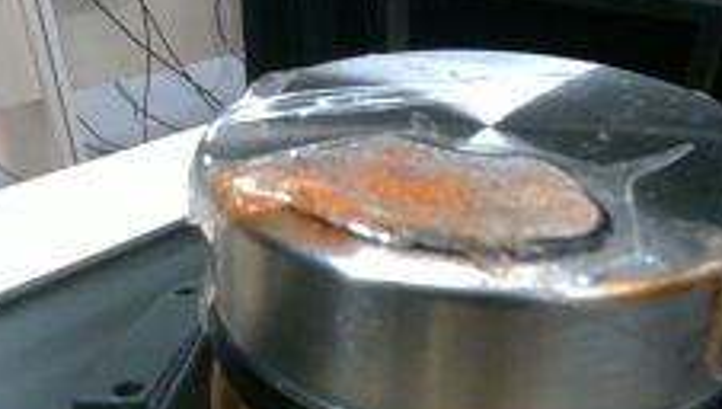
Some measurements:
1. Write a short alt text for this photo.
Round metal object with an orange-grey patch
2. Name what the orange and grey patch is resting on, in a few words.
A shiny round metal top
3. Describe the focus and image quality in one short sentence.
The image is soft and slightly blurry, with bright reflections on the metal.
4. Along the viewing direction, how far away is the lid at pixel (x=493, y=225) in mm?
61
